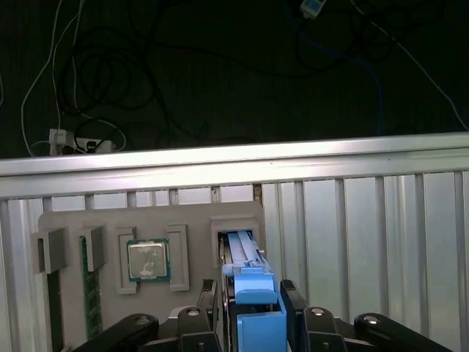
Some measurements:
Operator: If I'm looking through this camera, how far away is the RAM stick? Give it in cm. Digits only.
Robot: 25.1
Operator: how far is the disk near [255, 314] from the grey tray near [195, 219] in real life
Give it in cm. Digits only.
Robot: 15.9
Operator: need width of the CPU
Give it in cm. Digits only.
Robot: 3.7
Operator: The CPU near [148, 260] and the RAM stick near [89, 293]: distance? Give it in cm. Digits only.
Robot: 5.8
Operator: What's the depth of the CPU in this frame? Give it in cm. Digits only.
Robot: 25.6
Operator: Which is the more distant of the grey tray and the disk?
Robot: grey tray
